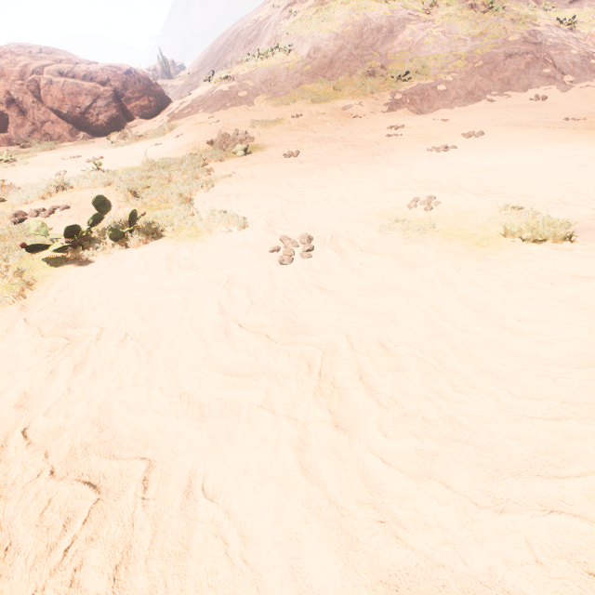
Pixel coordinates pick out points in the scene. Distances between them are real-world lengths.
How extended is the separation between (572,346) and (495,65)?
19.2 m

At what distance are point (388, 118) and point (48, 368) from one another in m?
13.4

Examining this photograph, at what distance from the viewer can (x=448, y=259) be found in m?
2.94

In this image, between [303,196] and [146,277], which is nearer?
[146,277]

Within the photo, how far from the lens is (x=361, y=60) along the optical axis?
15.4m

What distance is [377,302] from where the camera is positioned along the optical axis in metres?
2.48

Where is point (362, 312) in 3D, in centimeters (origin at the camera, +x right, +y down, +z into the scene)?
(52, 12, 240)

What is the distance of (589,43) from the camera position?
16.8 metres

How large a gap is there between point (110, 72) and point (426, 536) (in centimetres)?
2215

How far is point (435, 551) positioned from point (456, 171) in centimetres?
620

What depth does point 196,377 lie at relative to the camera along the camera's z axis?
1944 mm

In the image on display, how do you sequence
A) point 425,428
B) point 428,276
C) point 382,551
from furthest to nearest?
1. point 428,276
2. point 425,428
3. point 382,551

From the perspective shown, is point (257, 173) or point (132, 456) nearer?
point (132, 456)

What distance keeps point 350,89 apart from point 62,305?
15.0 m

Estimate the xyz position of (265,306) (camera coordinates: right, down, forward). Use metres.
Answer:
(-0.28, 0.08, 2.57)

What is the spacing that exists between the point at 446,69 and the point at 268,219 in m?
16.5

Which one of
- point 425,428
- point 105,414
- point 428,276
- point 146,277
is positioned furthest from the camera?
point 146,277

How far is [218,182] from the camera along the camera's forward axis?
6.37 metres

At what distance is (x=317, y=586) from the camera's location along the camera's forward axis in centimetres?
107

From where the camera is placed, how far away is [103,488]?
143cm

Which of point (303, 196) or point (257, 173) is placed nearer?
point (303, 196)

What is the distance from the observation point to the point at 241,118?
511 inches

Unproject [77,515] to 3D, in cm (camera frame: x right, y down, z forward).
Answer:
(-100, 99, 135)
